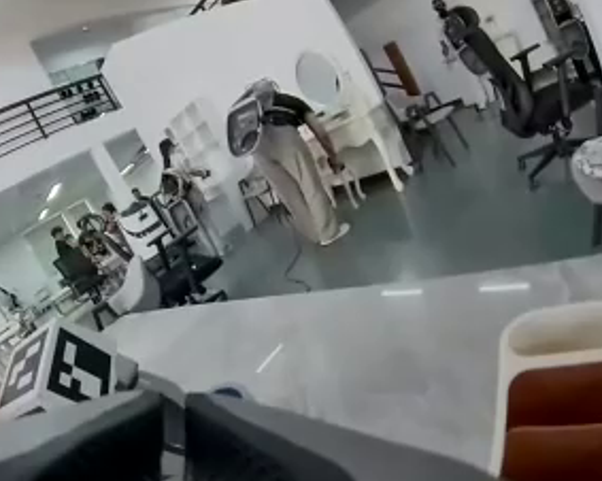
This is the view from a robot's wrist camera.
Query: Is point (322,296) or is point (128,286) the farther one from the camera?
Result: point (128,286)
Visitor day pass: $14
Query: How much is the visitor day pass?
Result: The visitor day pass costs $14.
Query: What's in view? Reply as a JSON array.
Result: ["people", "office chairs", "dressing table", "round mirror", "black railing", "shelves", "cube with black-and-white markers", "gripper", "light-coloured table", "cream and brown object"]
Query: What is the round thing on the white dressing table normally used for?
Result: Looking at your reflection
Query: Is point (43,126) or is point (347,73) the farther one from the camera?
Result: point (43,126)
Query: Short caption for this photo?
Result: Tilted view of a busy open workspace
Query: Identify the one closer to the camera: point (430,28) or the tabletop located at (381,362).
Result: tabletop located at (381,362)
